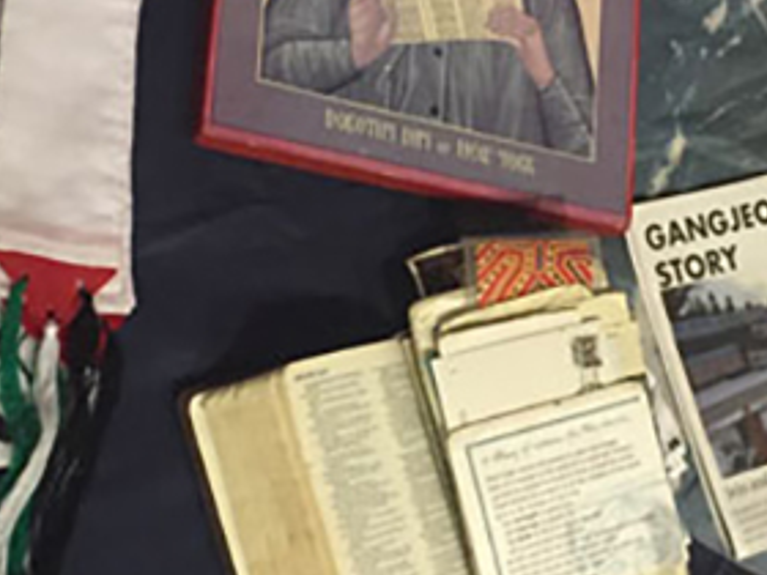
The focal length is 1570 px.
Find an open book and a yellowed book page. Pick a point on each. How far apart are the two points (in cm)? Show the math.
Open book: at (445, 491), depth ≈ 80.7 cm
Yellowed book page: at (384, 505), depth ≈ 79.3 cm
Difference in the image plane ≈ 3.0 cm
Depth difference = 80.7 - 79.3 = 1.4 cm
Distance = √(difference in the image plane² + depth difference²) = √(3.0² + 1.4²) = 3.3 cm
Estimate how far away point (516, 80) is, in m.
0.875
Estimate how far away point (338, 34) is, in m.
0.829
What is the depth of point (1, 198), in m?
0.763
